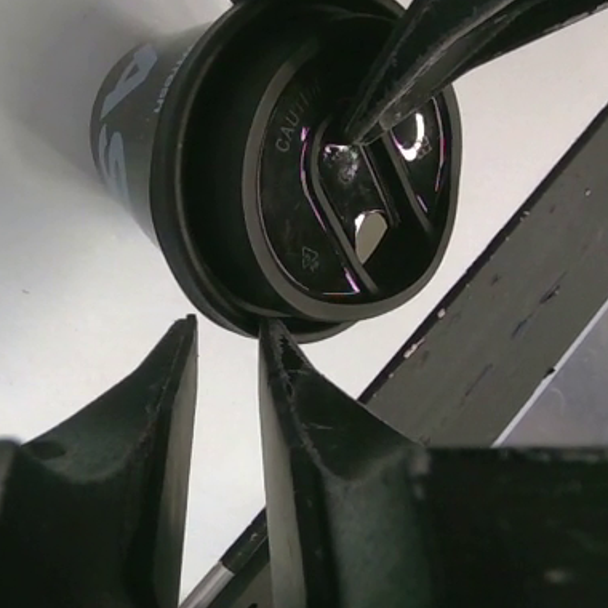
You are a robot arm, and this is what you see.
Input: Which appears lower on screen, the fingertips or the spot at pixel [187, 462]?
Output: the spot at pixel [187, 462]
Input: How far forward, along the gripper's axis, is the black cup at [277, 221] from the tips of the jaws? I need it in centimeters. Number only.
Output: 2.1
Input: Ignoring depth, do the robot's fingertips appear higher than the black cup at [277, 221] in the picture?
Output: no
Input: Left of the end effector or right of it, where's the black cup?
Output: right
